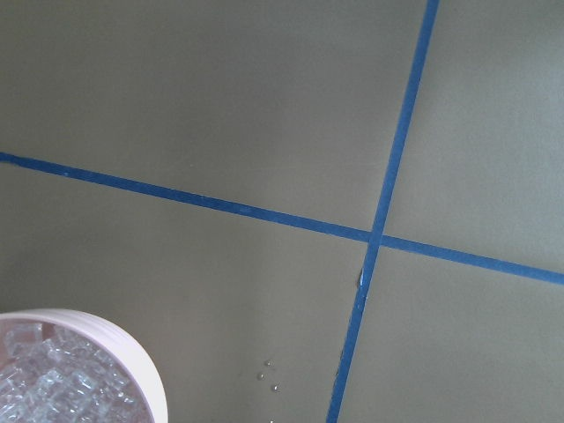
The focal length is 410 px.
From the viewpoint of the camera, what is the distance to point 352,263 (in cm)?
37.2

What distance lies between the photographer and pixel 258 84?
0.365 metres

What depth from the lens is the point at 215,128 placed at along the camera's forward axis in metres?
0.369

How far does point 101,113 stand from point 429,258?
326mm

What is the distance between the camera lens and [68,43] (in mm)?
369

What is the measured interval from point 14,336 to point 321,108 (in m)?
0.328

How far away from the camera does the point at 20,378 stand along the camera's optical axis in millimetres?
345

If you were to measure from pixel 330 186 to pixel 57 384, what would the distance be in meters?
0.287

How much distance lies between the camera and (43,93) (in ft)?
1.222

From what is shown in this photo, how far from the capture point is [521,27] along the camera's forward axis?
1.162 feet

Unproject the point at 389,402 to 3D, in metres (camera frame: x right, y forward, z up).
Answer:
(0.099, 0.379, -0.179)

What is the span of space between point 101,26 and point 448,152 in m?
0.332

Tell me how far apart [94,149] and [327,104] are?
216mm

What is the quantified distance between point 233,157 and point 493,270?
257mm

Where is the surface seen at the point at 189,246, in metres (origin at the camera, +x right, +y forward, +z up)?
(-0.087, 0.376, -0.033)

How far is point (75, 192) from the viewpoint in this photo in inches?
14.84

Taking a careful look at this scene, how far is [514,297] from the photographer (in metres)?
0.369

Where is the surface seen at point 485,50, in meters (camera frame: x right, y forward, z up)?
(0.177, 0.356, 0.140)
